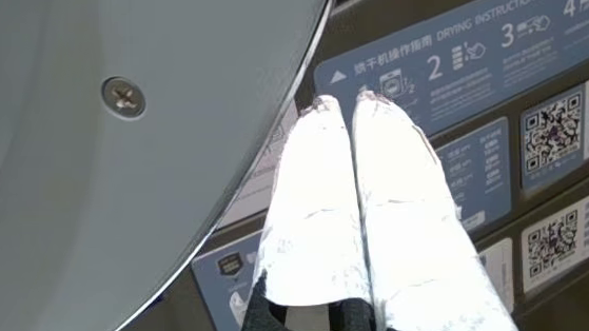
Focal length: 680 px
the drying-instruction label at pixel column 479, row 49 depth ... 52 cm
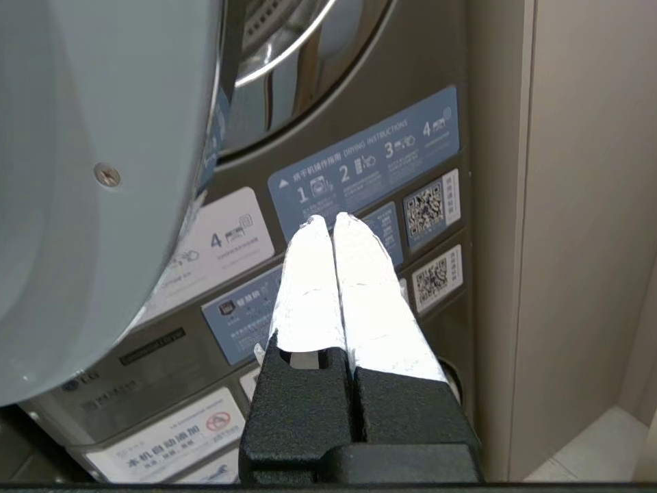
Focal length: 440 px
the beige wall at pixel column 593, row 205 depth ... 87 cm
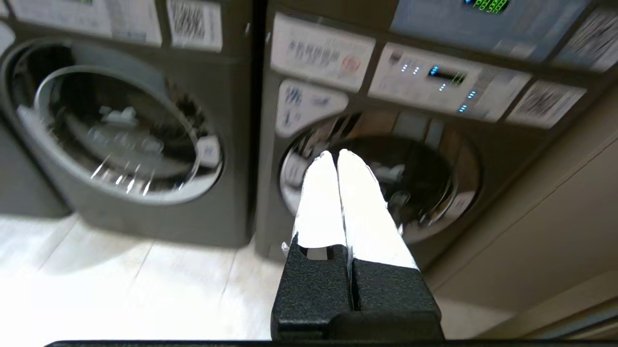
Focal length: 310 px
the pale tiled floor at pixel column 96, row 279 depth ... 114 cm
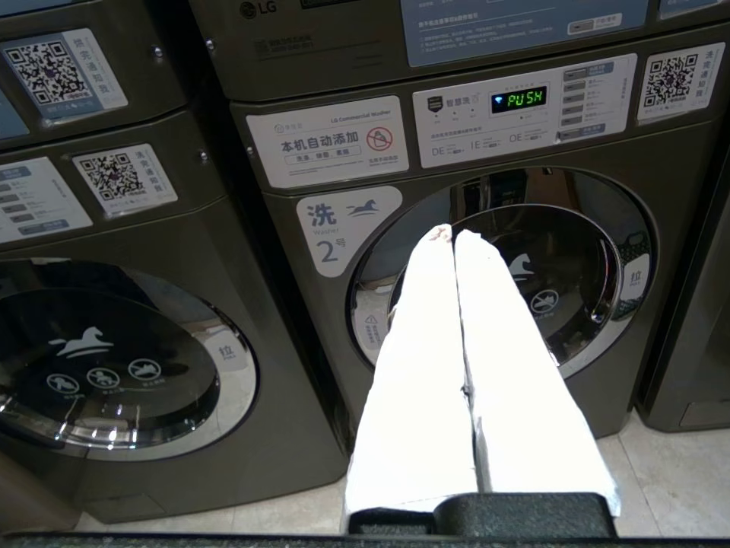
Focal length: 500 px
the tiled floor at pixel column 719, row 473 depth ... 109 cm
